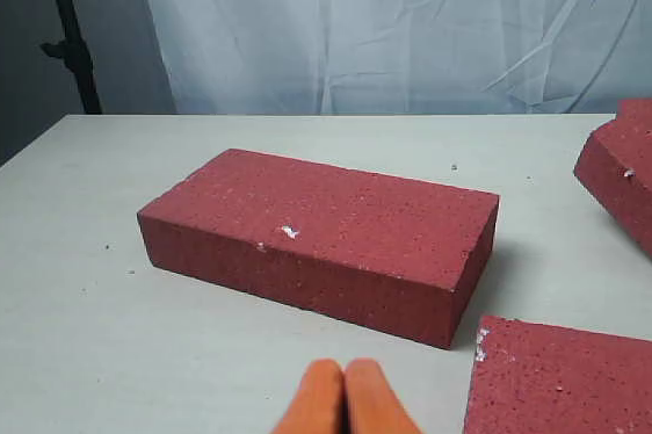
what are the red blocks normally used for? building walls or paving
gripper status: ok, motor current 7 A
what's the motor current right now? the motor current is 7 A.
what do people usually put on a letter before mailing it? a postage stamp
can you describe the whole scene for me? a few dark red, brick-like blocks sit on a pale tabletop, with one fully in view and two cut off at the right. orange gripper tips poke in at the bottom edge. behind the table there's a light, wrinkled sheet and a black pole at the left.
Would the loose brick at (321, 238) remain out ahead of the end effector after it moves 10 centimeters forward? Yes.
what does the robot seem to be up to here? picking up or arranging bricks
